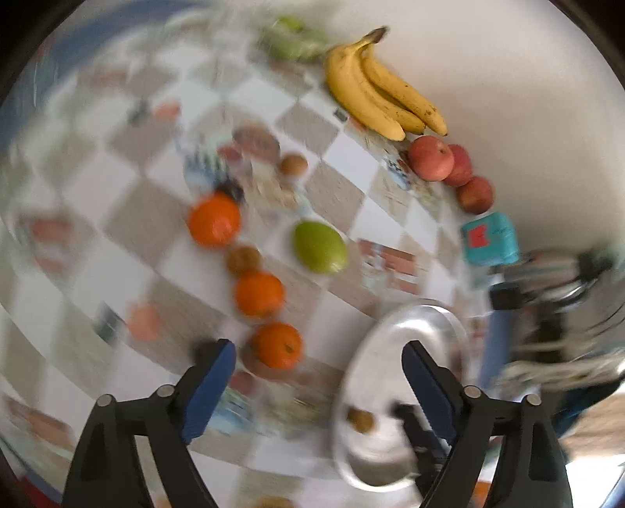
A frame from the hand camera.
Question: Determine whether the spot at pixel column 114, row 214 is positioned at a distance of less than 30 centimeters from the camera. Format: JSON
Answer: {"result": true}

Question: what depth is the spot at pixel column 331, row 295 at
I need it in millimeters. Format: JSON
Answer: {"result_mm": 224}

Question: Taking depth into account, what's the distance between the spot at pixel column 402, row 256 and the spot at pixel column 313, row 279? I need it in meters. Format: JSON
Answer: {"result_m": 0.126}

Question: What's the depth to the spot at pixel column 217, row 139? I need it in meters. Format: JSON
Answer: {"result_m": 0.189}

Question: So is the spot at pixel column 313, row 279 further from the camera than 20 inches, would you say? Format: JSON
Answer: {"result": false}

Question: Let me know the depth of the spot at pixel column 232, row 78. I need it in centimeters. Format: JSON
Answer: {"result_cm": 19.9}

